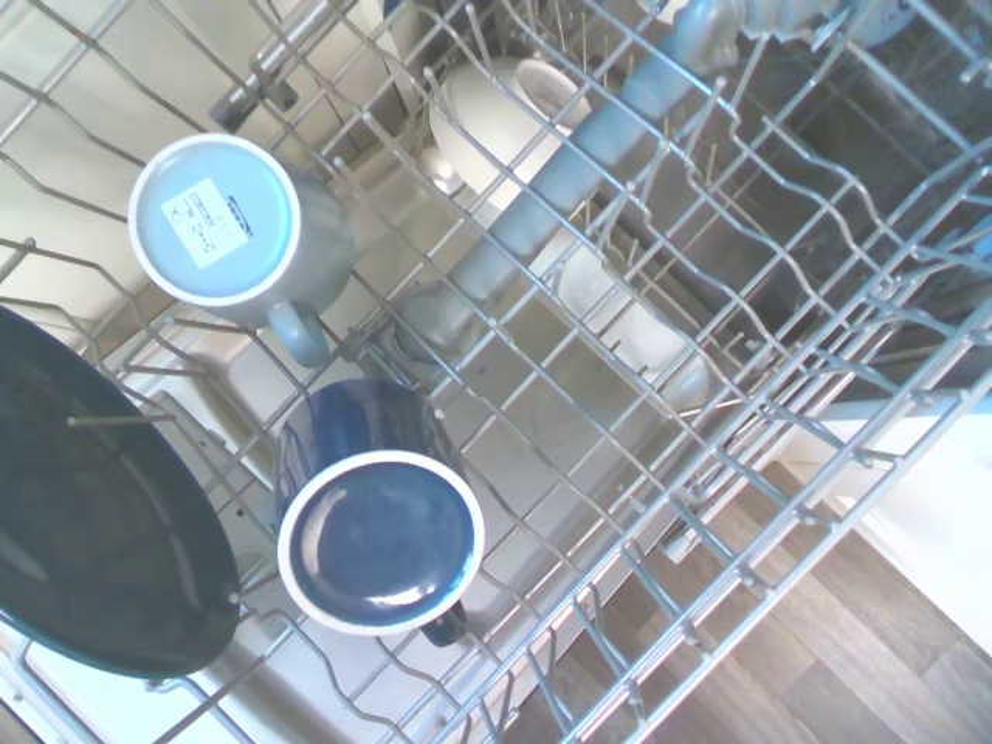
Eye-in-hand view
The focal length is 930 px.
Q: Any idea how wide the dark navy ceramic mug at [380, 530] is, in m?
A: about 0.079m
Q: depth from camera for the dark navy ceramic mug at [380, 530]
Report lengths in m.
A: about 0.383m
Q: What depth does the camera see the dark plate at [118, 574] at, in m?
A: about 0.408m
